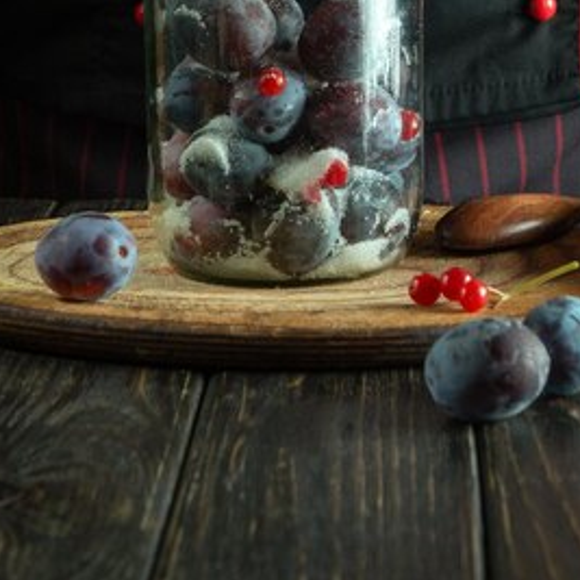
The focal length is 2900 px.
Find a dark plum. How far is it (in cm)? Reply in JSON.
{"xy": [487, 370], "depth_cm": 106.9}
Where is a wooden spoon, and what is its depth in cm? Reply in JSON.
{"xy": [513, 220], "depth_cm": 125.9}
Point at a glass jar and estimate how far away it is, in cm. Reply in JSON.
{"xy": [283, 53], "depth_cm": 121.6}
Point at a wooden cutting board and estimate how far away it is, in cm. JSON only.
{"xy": [246, 311], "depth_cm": 116.1}
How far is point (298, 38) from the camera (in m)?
1.219
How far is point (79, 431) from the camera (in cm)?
107.4
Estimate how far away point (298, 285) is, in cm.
120.2
